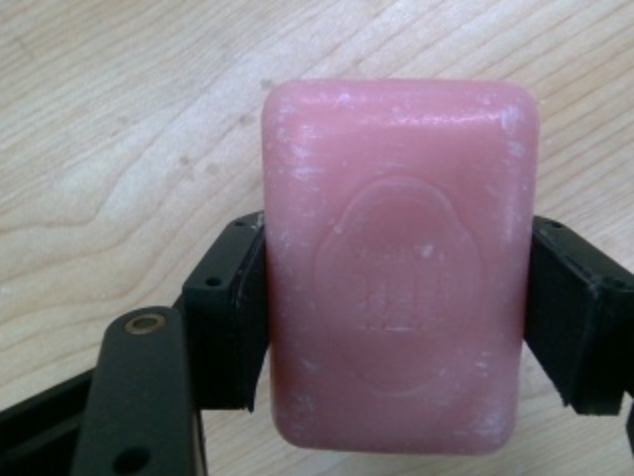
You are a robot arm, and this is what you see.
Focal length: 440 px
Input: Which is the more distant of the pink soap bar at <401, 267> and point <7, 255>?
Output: Point <7, 255>.
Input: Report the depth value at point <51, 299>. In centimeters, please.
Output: Approx. 14.3 centimeters.
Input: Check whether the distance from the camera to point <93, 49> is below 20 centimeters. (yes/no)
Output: Yes.
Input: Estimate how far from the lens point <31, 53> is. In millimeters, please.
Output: Approx. 131 millimeters.
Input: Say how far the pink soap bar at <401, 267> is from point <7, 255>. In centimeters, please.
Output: Approx. 13.0 centimeters.
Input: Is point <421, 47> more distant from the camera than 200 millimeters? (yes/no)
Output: No.
